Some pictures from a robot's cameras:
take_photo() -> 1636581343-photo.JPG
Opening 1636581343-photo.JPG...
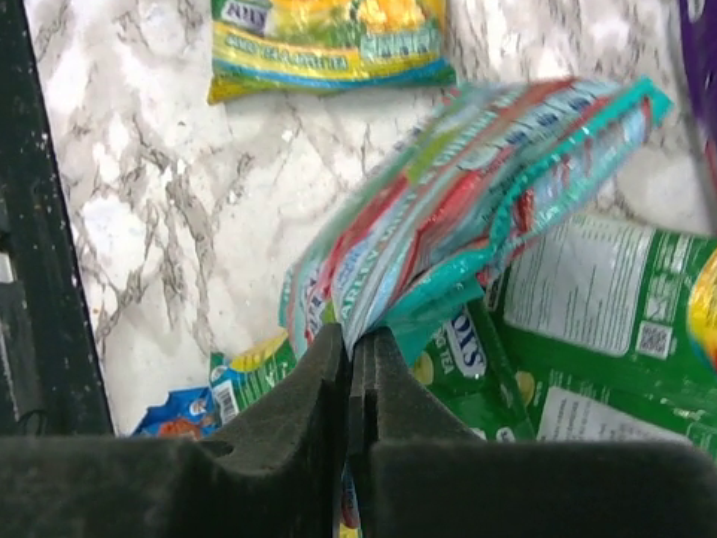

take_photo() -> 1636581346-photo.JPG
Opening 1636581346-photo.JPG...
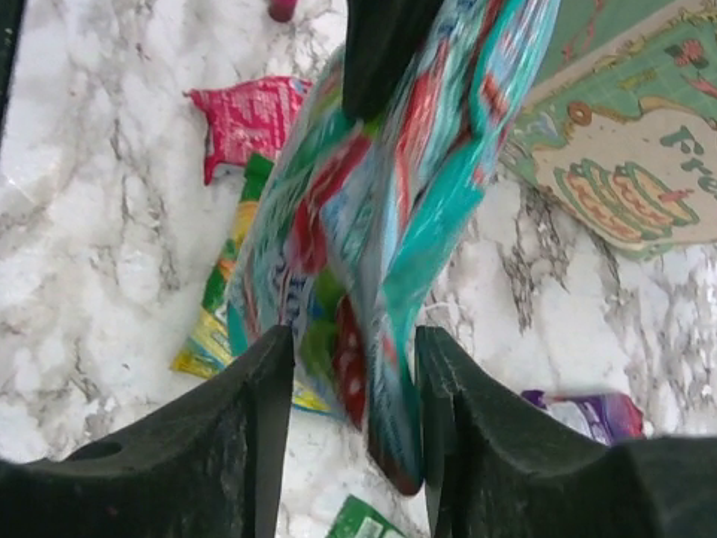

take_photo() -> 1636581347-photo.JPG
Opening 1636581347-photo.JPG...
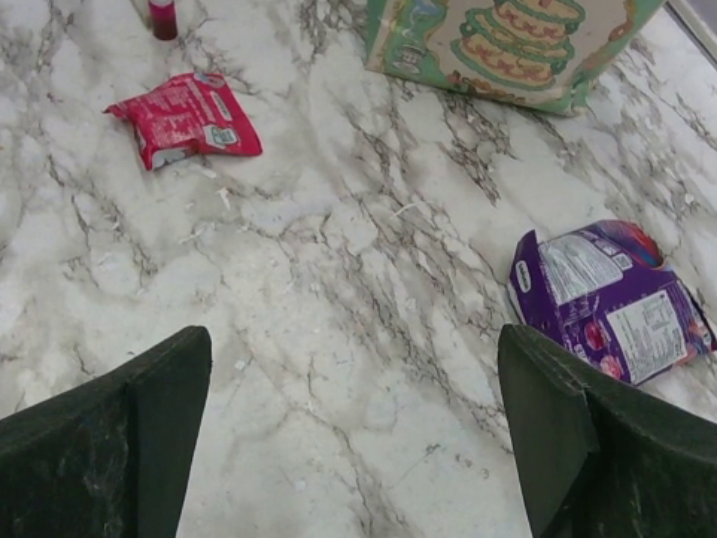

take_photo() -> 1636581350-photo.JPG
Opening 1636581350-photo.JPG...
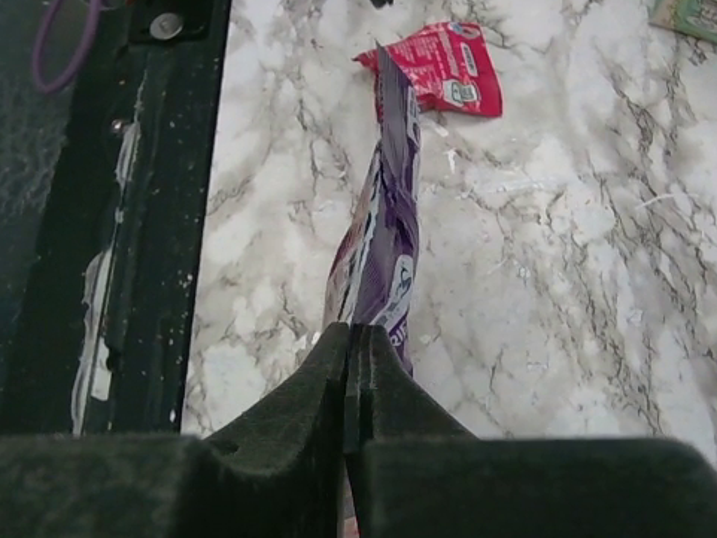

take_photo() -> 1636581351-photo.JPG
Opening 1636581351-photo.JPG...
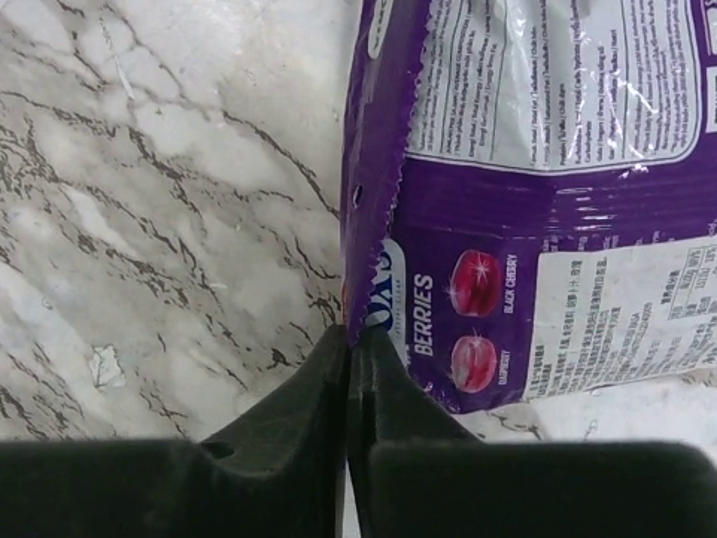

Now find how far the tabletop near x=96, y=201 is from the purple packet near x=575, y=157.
approximately 10.8 centimeters
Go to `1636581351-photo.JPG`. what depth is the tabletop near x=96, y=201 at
approximately 14.1 centimeters
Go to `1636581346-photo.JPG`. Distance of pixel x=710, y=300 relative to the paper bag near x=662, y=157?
approximately 23.7 centimeters
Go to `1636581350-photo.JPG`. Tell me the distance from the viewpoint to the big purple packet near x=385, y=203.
approximately 16.6 centimeters
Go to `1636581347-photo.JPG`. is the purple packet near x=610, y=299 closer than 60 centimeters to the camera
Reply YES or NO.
YES
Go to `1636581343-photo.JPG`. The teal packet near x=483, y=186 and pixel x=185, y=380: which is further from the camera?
pixel x=185, y=380
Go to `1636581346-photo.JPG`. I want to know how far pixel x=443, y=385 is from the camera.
approximately 10.1 centimeters
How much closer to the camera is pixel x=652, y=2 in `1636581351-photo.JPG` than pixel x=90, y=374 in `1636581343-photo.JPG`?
25.5 centimeters
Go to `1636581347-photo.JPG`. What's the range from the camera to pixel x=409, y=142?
approximately 48.4 centimeters
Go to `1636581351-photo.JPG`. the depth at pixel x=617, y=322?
approximately 12.8 centimeters
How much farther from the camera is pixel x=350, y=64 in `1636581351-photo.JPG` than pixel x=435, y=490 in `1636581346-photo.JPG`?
3.3 centimeters
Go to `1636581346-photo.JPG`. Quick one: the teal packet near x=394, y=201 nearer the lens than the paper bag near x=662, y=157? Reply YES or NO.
YES
